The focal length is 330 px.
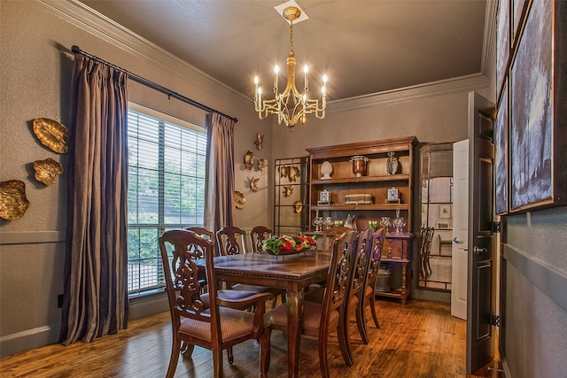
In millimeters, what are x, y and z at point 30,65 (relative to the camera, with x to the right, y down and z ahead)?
(-2104, -1032, 2709)

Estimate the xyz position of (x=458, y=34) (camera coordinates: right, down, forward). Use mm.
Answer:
(1799, -1585, 3348)

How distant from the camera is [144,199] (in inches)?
145

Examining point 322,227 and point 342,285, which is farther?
point 322,227

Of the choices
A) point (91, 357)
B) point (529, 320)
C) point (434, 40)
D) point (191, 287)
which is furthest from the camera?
point (434, 40)

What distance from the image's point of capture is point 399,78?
4438 mm

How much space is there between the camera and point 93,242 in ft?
9.70

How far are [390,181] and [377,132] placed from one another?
0.81 m

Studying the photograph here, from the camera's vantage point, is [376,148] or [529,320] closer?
[529,320]

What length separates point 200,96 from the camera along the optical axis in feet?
14.7

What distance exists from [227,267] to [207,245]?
55 centimetres

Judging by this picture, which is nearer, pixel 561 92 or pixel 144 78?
pixel 561 92

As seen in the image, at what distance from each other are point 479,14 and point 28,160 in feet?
13.6

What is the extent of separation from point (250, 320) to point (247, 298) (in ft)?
0.80

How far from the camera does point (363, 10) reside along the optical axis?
2959 mm

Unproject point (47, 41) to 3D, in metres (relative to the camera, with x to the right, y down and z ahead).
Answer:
(-2.05, -1.28, 2.82)

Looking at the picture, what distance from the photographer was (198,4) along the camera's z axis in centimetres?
294

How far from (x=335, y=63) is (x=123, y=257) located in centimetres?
325

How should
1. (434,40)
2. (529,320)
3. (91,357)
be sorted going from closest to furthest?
(529,320), (91,357), (434,40)

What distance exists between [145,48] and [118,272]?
244 centimetres

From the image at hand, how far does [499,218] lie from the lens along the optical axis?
268 centimetres

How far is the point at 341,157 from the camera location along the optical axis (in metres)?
5.22

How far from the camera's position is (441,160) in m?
4.48
